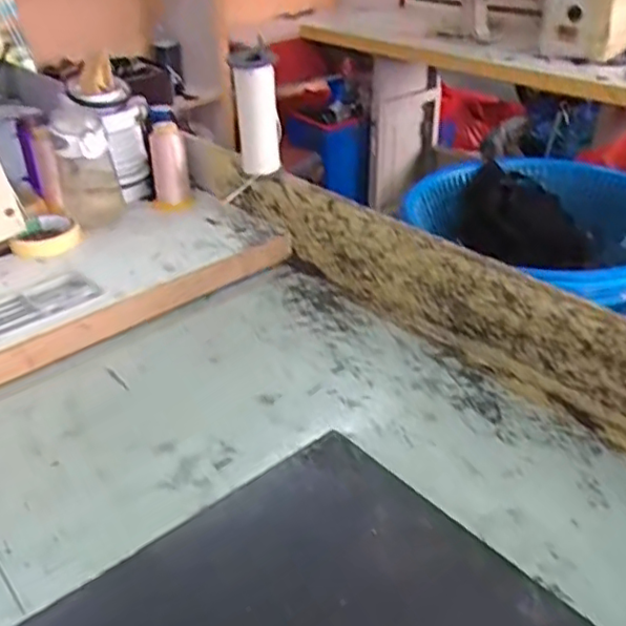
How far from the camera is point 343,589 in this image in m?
0.428

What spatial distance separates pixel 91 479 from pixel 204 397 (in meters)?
0.124

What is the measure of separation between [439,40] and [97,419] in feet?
6.061

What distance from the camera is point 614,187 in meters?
1.480

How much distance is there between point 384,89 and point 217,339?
1706 mm

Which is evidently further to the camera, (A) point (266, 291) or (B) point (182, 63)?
(B) point (182, 63)

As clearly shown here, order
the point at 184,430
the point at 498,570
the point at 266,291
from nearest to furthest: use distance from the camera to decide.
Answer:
the point at 498,570 < the point at 184,430 < the point at 266,291

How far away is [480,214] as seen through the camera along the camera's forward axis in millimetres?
1436

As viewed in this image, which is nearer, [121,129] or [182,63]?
[121,129]

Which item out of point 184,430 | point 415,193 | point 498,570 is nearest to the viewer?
point 498,570

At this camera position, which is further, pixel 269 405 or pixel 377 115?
pixel 377 115

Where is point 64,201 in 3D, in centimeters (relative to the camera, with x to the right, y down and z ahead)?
(-35.1, -15.8, 92.8)

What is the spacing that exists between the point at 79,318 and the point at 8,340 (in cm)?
7.2

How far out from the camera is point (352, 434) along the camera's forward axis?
0.593 m

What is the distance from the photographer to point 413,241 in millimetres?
698

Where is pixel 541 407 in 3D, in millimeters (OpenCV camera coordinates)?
(223, 92, 641)

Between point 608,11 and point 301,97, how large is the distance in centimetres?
110.1

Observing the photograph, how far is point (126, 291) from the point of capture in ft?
2.432

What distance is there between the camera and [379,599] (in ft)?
1.382

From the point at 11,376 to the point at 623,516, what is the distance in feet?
1.881

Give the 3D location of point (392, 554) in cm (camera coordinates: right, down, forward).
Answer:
(5.5, 16.6, 45.1)

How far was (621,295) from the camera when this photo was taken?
1.101 meters

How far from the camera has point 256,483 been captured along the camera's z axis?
512 mm
